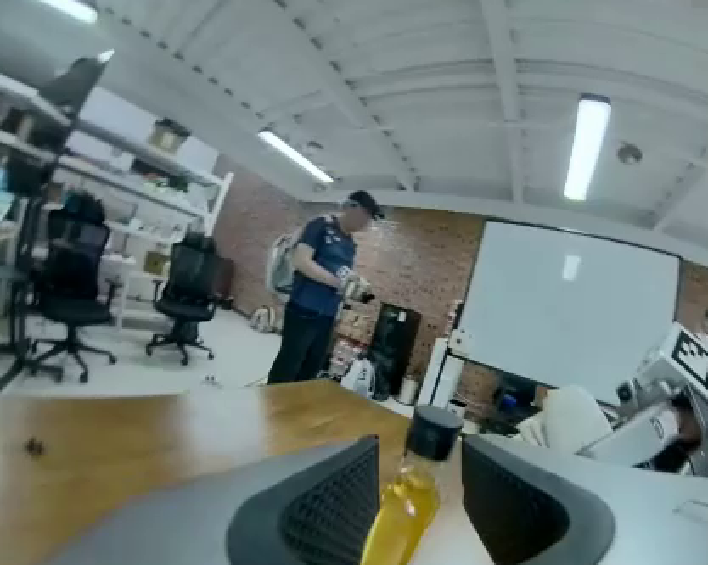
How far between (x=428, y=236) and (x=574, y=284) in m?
2.357

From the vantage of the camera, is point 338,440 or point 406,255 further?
point 406,255

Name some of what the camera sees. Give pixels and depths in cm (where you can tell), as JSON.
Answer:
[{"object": "bottle", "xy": [399, 516]}, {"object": "cloth", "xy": [576, 416], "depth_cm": 13.4}]

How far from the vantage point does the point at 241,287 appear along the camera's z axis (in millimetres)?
5259

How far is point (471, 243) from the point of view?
2988mm

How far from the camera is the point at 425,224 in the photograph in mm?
3422

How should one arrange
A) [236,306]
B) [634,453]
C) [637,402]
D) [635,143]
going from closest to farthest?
1. [634,453]
2. [637,402]
3. [635,143]
4. [236,306]

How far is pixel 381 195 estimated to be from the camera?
3.964 meters

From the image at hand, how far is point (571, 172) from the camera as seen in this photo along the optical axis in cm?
156.3

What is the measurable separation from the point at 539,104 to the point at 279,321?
14.685ft

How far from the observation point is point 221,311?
15.414 feet

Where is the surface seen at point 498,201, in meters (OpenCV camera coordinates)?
(1.782, -1.102, 2.900)

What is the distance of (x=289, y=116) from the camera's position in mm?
3142

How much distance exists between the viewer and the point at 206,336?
9.959 ft

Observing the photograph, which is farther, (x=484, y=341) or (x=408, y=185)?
(x=408, y=185)

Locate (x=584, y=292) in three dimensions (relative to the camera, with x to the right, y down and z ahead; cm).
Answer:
(123.3, 2.2, 103.5)

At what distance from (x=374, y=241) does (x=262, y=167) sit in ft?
7.337

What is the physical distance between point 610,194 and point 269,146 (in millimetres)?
4705
